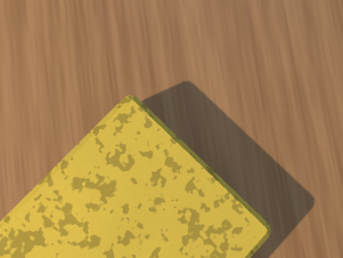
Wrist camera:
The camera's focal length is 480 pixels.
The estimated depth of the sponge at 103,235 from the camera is 0.16 m.
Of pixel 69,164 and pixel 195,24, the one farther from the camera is pixel 195,24.
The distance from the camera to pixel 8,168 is 0.18 m.
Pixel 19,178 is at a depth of 0.18 m.
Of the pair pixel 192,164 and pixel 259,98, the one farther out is pixel 259,98.
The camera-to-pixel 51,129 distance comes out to 0.19 m.
